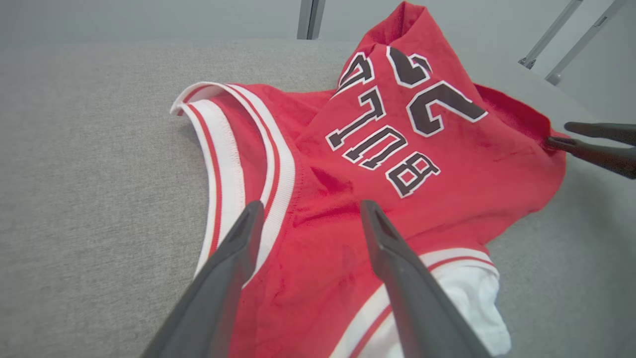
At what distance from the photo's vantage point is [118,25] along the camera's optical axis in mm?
480

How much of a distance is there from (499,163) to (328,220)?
0.172 metres

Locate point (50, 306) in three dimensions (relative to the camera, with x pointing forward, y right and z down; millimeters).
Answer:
(115, -133, 67)

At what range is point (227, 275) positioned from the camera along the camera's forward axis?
0.072 metres

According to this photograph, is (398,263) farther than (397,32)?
No

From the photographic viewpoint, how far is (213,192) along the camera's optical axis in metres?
0.157

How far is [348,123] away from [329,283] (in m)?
0.113

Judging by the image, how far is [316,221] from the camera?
0.156 metres

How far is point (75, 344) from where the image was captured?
0.109 m

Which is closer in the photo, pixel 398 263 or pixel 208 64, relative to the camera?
pixel 398 263

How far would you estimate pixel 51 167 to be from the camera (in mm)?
157

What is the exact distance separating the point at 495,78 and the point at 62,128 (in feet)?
1.847

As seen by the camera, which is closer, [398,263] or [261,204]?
[398,263]

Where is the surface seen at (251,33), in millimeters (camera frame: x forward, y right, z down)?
(591, -157, -337)

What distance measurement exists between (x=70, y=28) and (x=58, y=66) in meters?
0.359

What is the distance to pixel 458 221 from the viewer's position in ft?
0.562

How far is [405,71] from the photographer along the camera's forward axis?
0.643ft

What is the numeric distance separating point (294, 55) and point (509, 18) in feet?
3.138

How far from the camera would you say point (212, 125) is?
0.545 ft

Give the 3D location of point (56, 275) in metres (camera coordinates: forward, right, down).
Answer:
(0.123, -0.137, 0.054)

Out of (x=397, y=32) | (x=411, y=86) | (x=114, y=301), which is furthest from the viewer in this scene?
(x=397, y=32)

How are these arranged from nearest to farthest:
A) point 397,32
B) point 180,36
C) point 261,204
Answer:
point 261,204
point 397,32
point 180,36

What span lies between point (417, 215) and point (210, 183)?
0.137 metres
